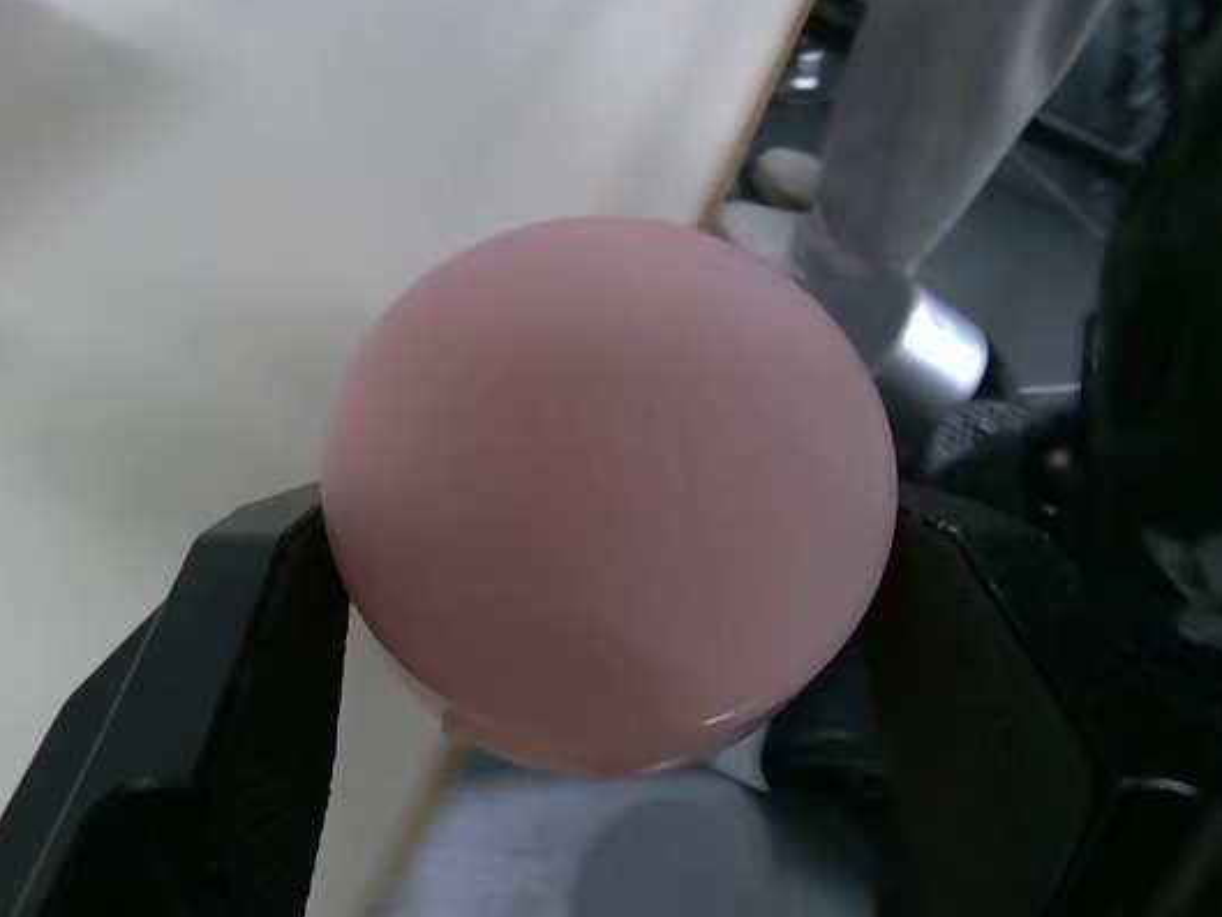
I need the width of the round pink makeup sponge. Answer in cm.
About 5.1 cm.
